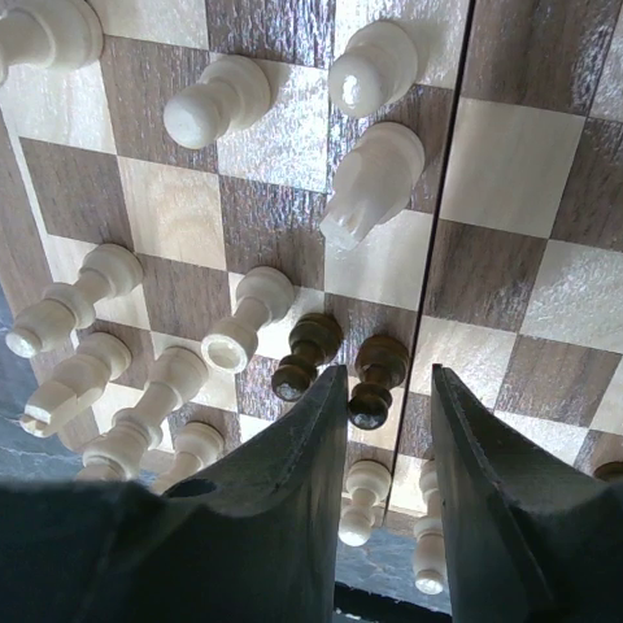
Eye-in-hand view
<question>Quick one: depth of the checkered wooden board at [614, 360]? Round it.</question>
<answer>16 cm</answer>
<question>Sideways move to line up with the checkered wooden board at [614, 360], please. Round it.</question>
<answer>right by 6 cm</answer>
<question>How far do the fingertips need to slide left or right to match up with the small dark pawn at [316, 336]? Round it.</question>
<answer>left by 2 cm</answer>
